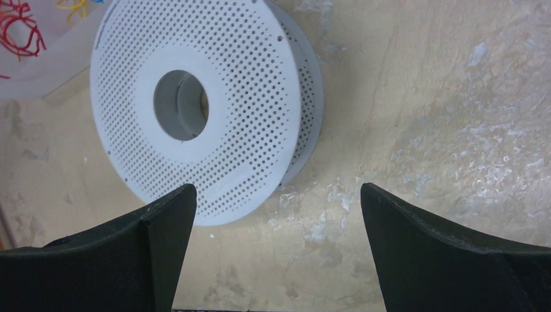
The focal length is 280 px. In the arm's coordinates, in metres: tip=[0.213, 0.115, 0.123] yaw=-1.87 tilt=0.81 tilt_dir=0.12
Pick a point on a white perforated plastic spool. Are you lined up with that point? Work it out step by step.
White perforated plastic spool: at (219, 40)
Spot straight below the gripper: (328, 157)
Error right in the image ≈ -0.061 m
Error up in the image ≈ 0.089 m
Image right, in the arm's axes = (cos(yaw), sin(yaw)) = (cos(-1.87), sin(-1.87)) = (-0.295, -0.956)
Image up, in the arm's axes = (-sin(yaw), cos(yaw)) = (0.956, -0.295)
Move = error right · image right + error up · image up = -0.061 · (-0.295, -0.956) + 0.089 · (0.956, -0.295) = (0.103, 0.032) m
Goal = tip + move = (0.213, 0.115) + (0.103, 0.032) = (0.316, 0.147) m
Distance to move = √(0.103² + 0.032²) = 0.108 m
Lined up (within 0.02 m)? 0.108 ≥ 0.02, so no
